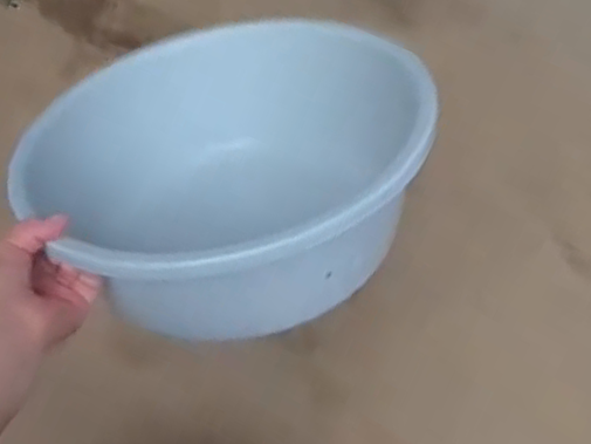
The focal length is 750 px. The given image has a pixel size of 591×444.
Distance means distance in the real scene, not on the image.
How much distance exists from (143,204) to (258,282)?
274 millimetres

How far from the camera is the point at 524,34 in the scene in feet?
6.250

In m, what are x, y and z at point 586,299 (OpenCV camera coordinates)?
(0.572, 0.152, 1.560)

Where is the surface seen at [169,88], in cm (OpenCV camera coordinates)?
(-12.3, -12.9, 71.4)

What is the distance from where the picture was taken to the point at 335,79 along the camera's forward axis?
2.427 ft

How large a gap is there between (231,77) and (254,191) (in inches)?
4.76

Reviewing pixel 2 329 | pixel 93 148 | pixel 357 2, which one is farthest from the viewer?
pixel 357 2

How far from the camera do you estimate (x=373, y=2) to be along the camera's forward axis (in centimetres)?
171.6

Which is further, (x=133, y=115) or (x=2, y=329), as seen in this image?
(x=133, y=115)

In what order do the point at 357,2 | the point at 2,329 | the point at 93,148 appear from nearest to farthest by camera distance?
the point at 2,329 < the point at 93,148 < the point at 357,2

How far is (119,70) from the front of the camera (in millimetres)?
684

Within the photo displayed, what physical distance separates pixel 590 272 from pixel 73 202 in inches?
45.82

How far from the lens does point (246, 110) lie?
745 millimetres

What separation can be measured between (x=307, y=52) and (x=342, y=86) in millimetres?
48

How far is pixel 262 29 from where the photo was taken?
0.718 m

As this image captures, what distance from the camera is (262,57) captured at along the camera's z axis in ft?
2.385

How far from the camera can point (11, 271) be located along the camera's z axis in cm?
45.8

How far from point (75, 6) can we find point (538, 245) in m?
1.114

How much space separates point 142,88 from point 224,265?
0.885ft

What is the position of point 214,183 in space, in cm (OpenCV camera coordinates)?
(-8.4, -4.0, 76.5)

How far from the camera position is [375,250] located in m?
0.551

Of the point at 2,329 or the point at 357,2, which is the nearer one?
the point at 2,329
